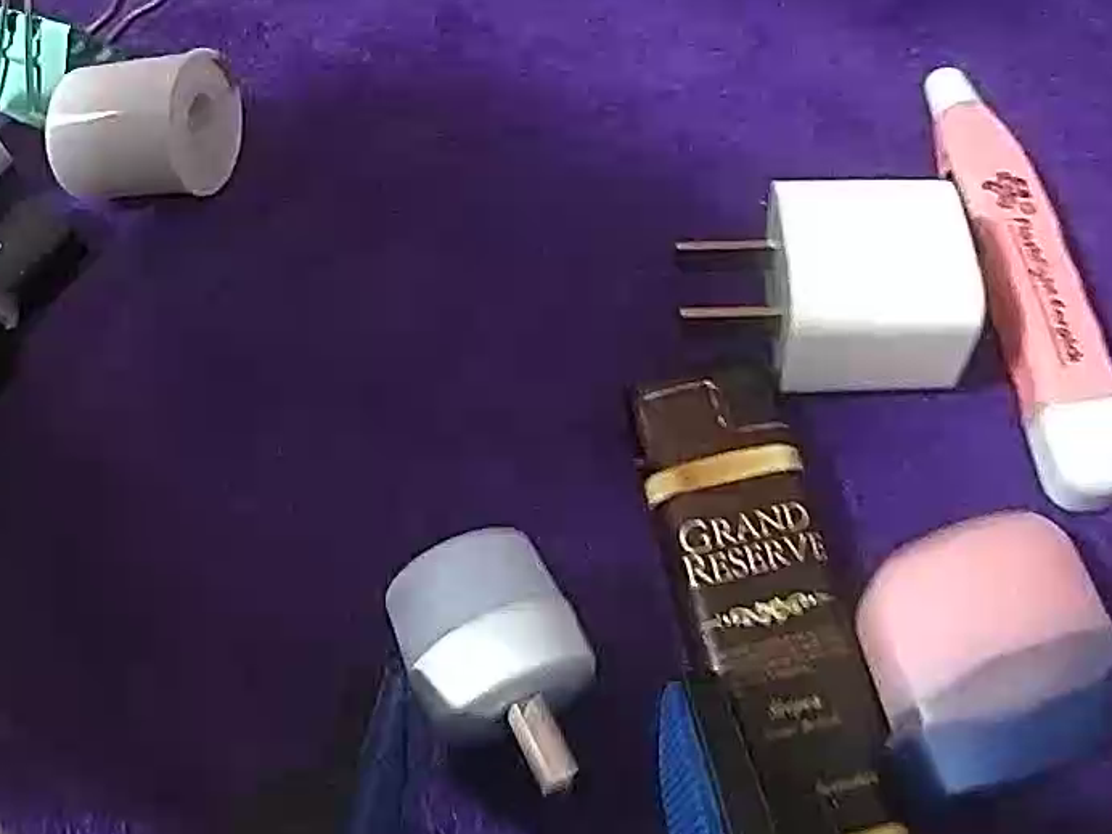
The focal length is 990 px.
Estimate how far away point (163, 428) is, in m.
0.166
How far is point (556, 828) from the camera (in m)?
0.128
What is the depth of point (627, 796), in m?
0.129
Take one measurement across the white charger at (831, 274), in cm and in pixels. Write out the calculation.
Actual size ≈ 3.1 cm
Opposite edges: (828, 181), (835, 391)
Apparent size = √((835 - 828)² + (391 - 181)²) = 210 px
